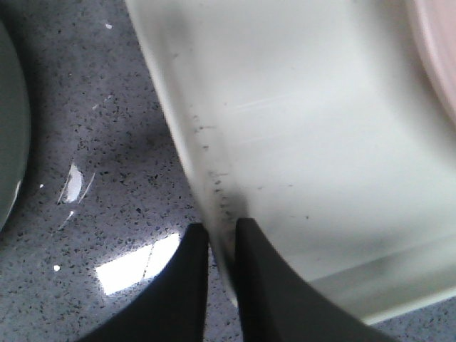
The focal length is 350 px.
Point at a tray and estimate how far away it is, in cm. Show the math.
Location: (299, 142)
Endpoints: (189, 183), (435, 96)
Size in the image = sqrt((435 - 189)^2 + (183 - 96)^2) = 261 px
Real size: about 10.2 cm
Distance from the camera = focal length * real size / size in the image = 350 * 10.2 / 261 = 13.7 cm
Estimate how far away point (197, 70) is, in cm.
13.3
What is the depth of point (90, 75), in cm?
23.7
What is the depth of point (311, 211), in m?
0.139
